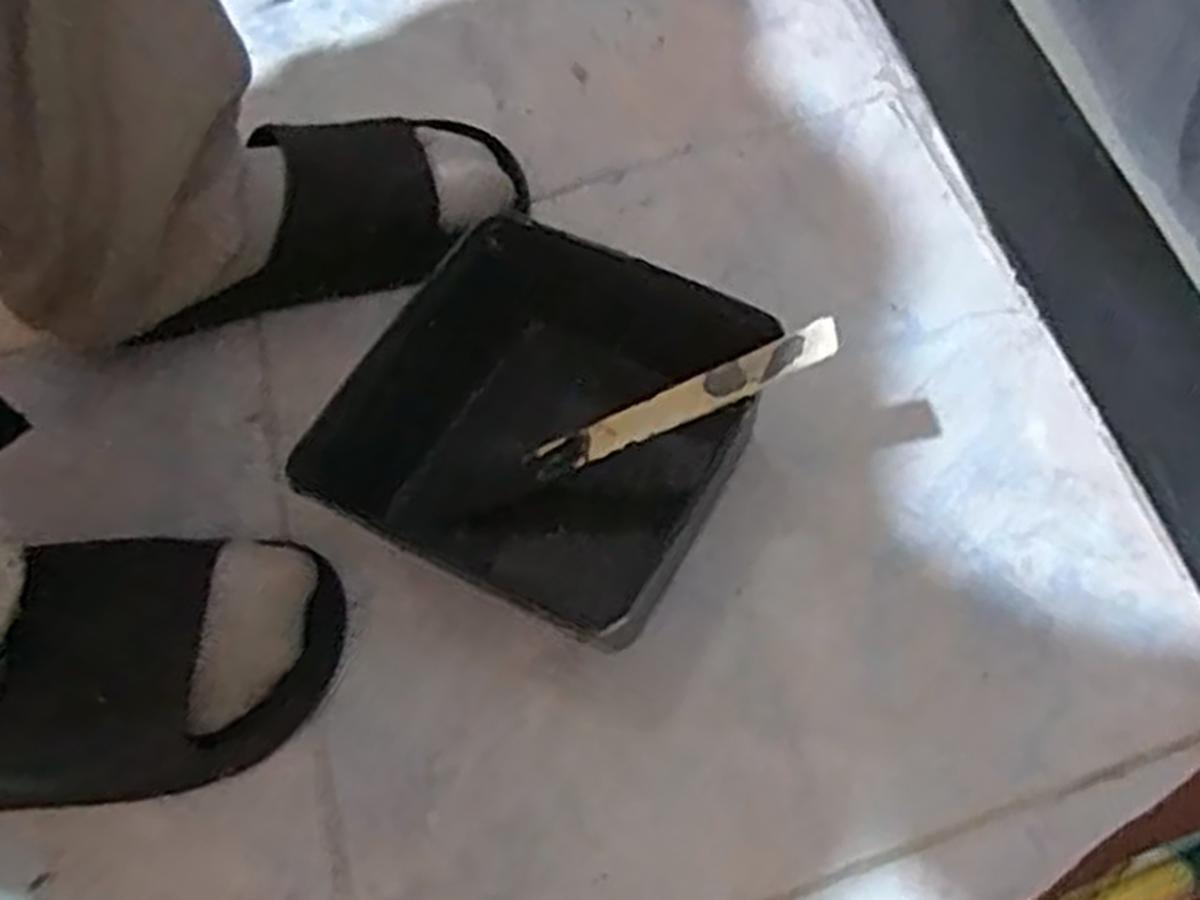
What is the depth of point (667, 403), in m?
0.460
